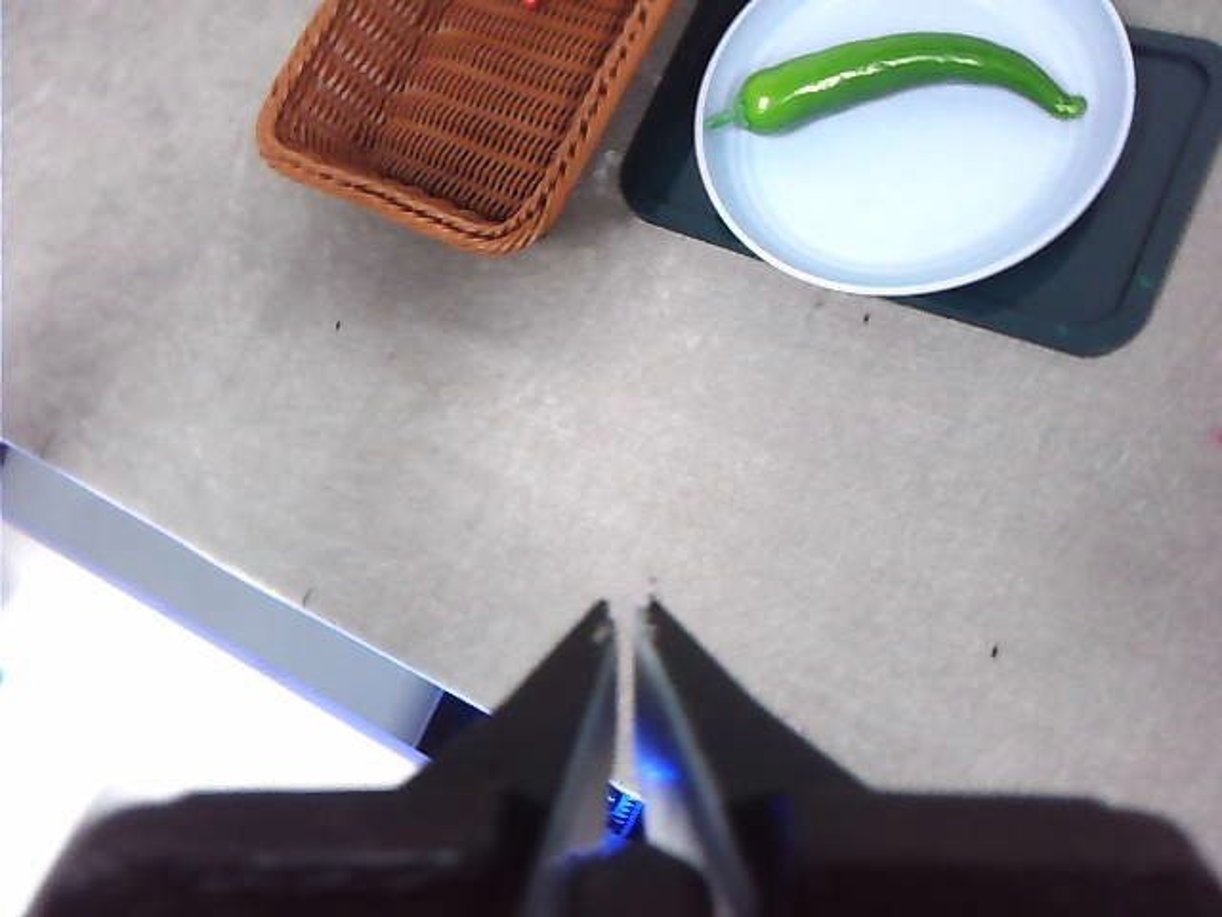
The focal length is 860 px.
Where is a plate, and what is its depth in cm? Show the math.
Location: (927, 190)
Edges: (695, 148), (1121, 148)
Span in pixels = 1121 - 695 = 426 px
True span ≈ 19.2 cm
Distance = focal length · true span / span in pixels = 860 · 19.2 / 426 = 38.8 cm
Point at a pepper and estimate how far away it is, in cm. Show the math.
Location: (829, 81)
Edges: (742, 87), (1047, 73)
Span in pixels = √((1047 - 742)² + (87 - 73)²) = 305 px
True span ≈ 14.1 cm
Distance = focal length · true span / span in pixels = 860 · 14.1 / 305 = 39.8 cm
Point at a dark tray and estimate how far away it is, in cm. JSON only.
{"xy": [1079, 297], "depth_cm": 39.6}
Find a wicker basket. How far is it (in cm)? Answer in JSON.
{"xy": [455, 115], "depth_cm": 50.3}
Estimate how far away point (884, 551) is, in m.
0.396
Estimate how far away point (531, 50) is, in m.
0.500
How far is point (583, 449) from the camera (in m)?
0.447
